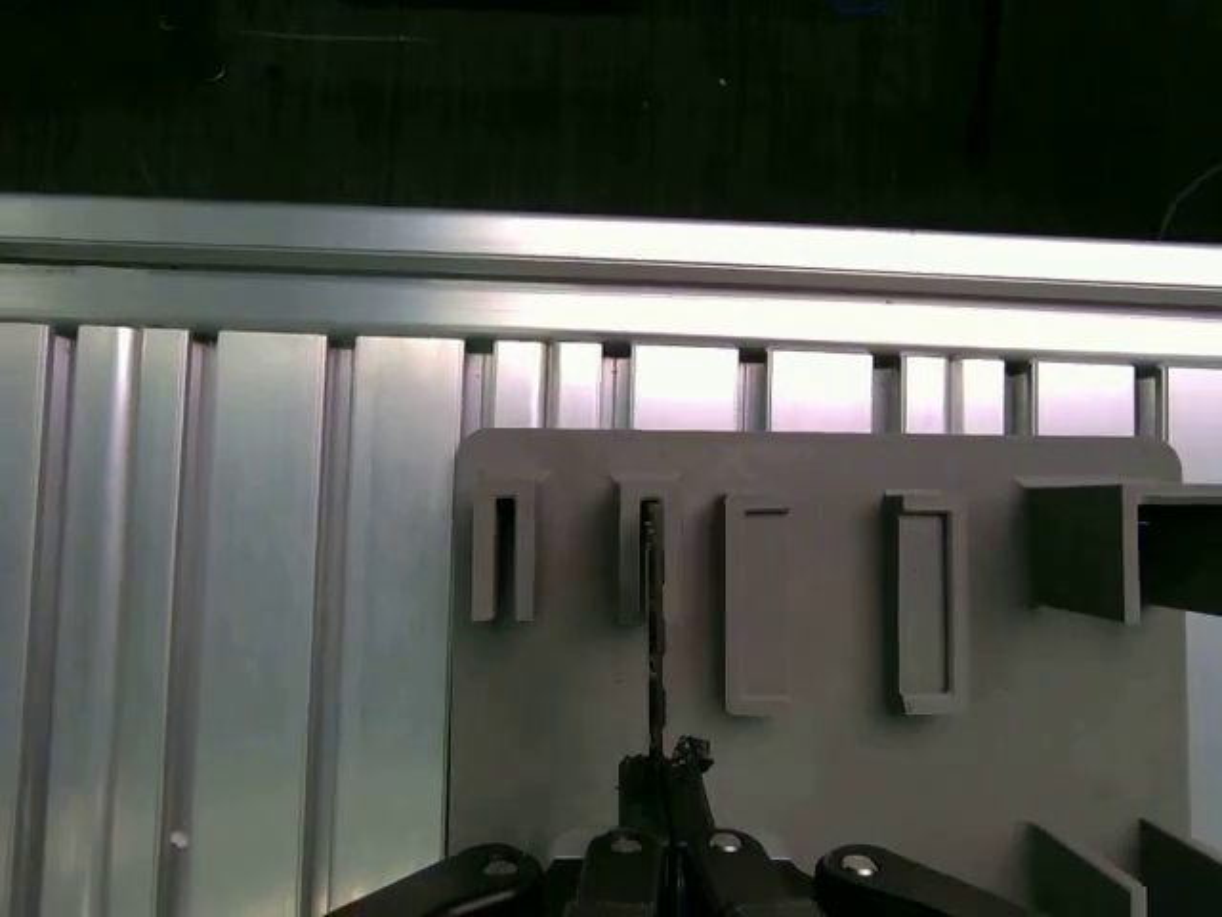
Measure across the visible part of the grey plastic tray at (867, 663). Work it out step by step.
Actual size ≈ 20.7 cm
Edges: (453, 658), (1184, 671)
Size in the image = √((1184 - 453)² + (671 - 658)²) = 731 px
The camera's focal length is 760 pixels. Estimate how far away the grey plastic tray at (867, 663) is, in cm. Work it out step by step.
Depth = focal length × actual size / size in the image = 760 × 20.7 / 731 = 21.5 cm
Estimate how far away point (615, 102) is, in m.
1.042
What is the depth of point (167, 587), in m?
0.211
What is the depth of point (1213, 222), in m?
1.083
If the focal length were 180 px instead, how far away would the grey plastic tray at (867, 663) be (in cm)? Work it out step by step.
Depth = focal length × actual size / size in the image = 180 × 20.7 / 731 = 5.1 cm
